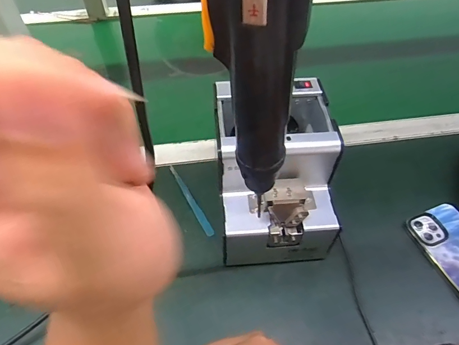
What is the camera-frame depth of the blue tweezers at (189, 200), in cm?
47.2
